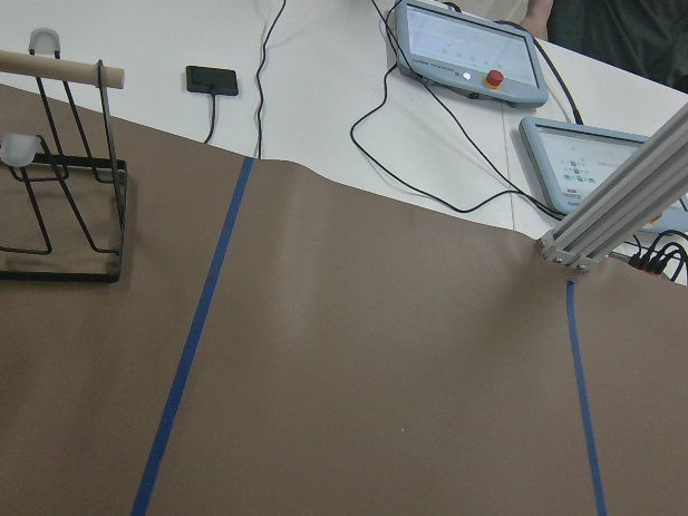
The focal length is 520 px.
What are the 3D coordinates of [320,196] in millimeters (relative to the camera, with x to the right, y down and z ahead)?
(-26, -69, 579)

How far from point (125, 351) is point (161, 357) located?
1.13 inches

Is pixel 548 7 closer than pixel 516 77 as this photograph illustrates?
No

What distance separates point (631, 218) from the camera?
55.1 centimetres

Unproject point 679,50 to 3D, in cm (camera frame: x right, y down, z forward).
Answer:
(83.8, -51.8, 129.1)

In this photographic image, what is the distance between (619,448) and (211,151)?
526 millimetres

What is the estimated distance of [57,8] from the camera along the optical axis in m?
0.77

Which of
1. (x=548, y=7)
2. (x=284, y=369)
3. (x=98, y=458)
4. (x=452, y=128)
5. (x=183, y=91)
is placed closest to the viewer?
(x=98, y=458)

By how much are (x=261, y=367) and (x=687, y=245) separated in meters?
0.80

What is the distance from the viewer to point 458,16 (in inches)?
40.92

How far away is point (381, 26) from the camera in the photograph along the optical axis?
39.25 inches

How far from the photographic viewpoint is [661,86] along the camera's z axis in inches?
46.69

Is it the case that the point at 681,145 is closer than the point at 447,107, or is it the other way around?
the point at 681,145

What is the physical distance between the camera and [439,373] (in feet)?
1.66

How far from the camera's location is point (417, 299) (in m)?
0.54

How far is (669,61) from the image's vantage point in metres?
1.31

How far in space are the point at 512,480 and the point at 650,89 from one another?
41.28 inches

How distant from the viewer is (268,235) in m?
0.53

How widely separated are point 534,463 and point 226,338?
12.11 inches

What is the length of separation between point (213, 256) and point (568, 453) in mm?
391

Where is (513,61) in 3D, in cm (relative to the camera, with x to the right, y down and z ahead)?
(32.9, -38.1, 100.7)

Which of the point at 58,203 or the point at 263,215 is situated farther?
the point at 263,215

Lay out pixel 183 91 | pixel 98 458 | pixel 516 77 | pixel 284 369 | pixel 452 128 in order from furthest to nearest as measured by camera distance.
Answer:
pixel 516 77 → pixel 452 128 → pixel 183 91 → pixel 284 369 → pixel 98 458
